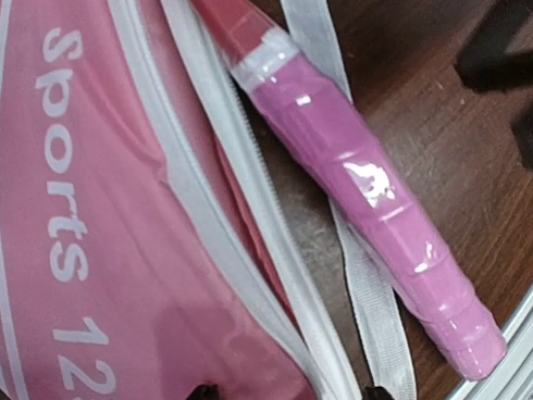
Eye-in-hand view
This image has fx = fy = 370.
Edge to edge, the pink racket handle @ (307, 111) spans 23 mm.
